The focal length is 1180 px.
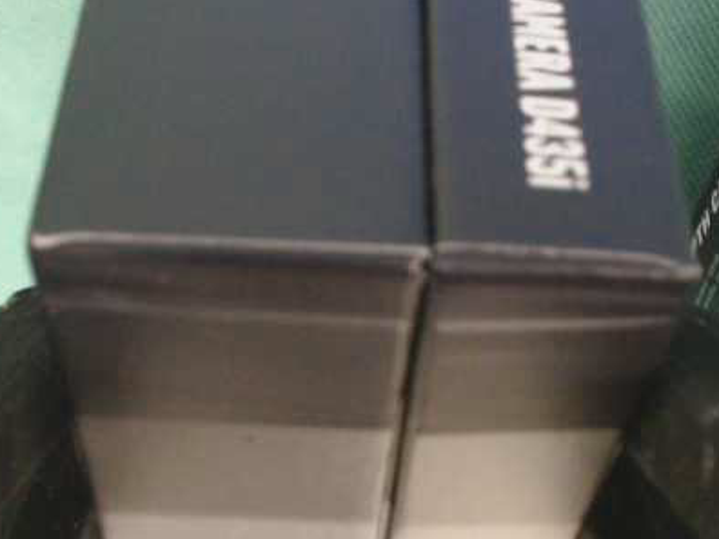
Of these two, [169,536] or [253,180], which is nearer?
[253,180]

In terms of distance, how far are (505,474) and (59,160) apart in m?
0.05

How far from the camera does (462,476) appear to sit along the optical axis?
114mm

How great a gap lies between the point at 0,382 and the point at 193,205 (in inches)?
1.14

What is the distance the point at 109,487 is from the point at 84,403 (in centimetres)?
1.4

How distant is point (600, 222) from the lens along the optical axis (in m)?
0.09

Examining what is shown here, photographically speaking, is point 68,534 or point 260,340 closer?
point 260,340

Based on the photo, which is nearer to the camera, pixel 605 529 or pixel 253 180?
pixel 253 180

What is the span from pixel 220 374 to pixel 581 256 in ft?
0.10

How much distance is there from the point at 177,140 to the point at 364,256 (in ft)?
0.06

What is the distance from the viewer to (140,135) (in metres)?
0.09

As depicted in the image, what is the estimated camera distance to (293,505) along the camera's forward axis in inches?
4.61

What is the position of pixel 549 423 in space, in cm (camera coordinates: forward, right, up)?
(10.8, 1.7, -1.4)

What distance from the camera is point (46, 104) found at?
0.783 feet

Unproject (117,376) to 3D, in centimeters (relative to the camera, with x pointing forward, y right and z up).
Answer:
(10.1, -2.1, -0.9)

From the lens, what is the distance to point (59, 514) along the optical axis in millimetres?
126

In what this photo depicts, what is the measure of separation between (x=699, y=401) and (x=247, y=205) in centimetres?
4.1

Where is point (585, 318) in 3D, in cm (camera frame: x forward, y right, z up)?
(9.7, 1.8, -0.4)

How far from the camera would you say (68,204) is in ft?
0.29

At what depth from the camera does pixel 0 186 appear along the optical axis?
252mm

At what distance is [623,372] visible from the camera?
0.337ft
